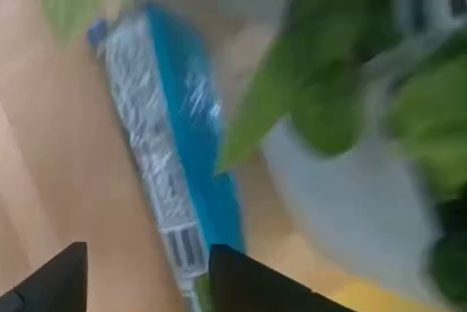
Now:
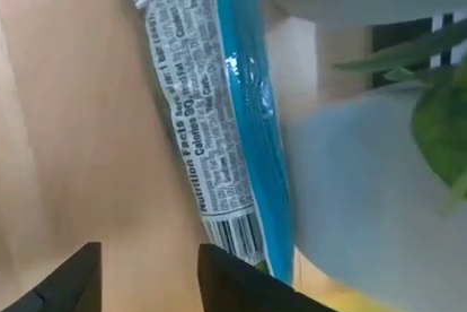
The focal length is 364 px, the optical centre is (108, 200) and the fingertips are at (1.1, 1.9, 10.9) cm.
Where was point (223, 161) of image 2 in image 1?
[171, 177]
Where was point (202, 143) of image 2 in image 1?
[153, 162]
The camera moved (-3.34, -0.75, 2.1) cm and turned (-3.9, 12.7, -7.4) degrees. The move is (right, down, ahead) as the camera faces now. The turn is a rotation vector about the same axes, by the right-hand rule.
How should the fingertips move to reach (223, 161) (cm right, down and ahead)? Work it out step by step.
Same point in image 1: (171, 177)
Lens distortion: small
Corrected for the turn = (171, 177) rotated by (3.9, -12.7, 7.4) degrees = (94, 156)
Disparity in x = 94 − 223 = -129 px
Pixels from centre = 94 − 108 = -14 px
Depth = (focal length × move right − pixels from centre × move ahead) ÷ disparity = (364 × (-3.34) − (-14) × 2.1) ÷ (-129) = (-1215.76 − (-29.4)) ÷ (-129) = -1186.36 ÷ (-129) = 9.2 cm
Right of the camera = (x − centre x) × depth ÷ focal length = (223 − 108) × 9.2 ÷ 364 = 2.9 cm
Down from the camera = (y − centre y) × depth ÷ focal length = (161 − 200) × 9.2 ÷ 364 = -1.0 cm
From the fingertips = (right, down, depth) − fingertips = (2.9, -1.0, 9.2) − (1.1, 1.9, 10.9) = (1.8, -2.9, -1.7) cm
Is that point where the fingertips would close? no
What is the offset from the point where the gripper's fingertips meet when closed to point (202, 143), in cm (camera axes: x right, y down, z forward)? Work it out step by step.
Same point in image 1: (153, 162)
Lens distortion: small
Corrected for the turn = (153, 162) rotated by (3.9, -12.7, 7.4) degrees = (78, 138)
Disparity in x = 78 − 202 = -124 px
Pixels from centre = 78 − 108 = -30 px
Depth = (focal length × move right − pixels from centre × move ahead) ÷ disparity = (364 × (-3.34) − (-30) × 2.1) ÷ (-124) = (-1215.76 − (-63)) ÷ (-124) = -1152.76 ÷ (-124) = 9.3 cm
Right of the camera = (x − centre x) × depth ÷ focal length = (202 − 108) × 9.3 ÷ 364 = 2.4 cm
Down from the camera = (y − centre y) × depth ÷ focal length = (143 − 200) × 9.3 ÷ 364 = -1.5 cm
From the fingertips = (right, down, depth) − fingertips = (2.4, -1.5, 9.3) − (1.1, 1.9, 10.9) = (1.3, -3.4, -1.6) cm
Is that point where the fingertips would close? no
